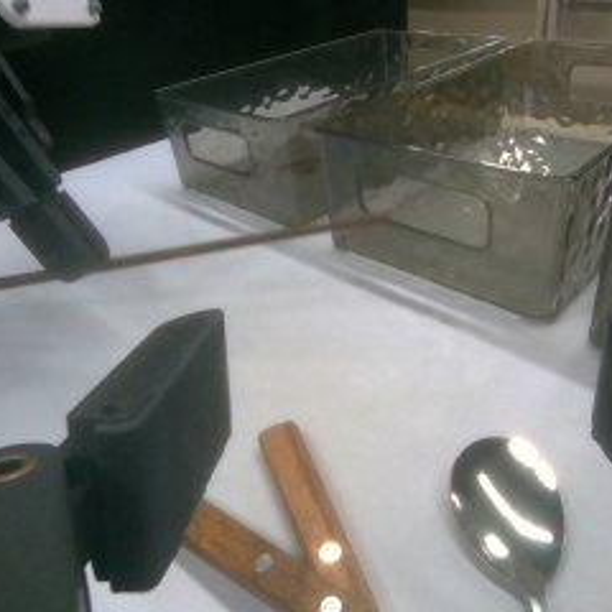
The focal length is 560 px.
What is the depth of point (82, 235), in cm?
27.9
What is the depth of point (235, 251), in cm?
36.4
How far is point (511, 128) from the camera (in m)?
0.499
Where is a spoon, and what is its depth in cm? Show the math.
Position in the image: (506, 498)
Edge pixels: (460, 525), (562, 525)
Size in the image = 562 - 460 = 102 px
Physical size: about 3.3 cm
Depth = focal length * physical size / size in the image = 560 * 3.3 / 102 = 18.1 cm
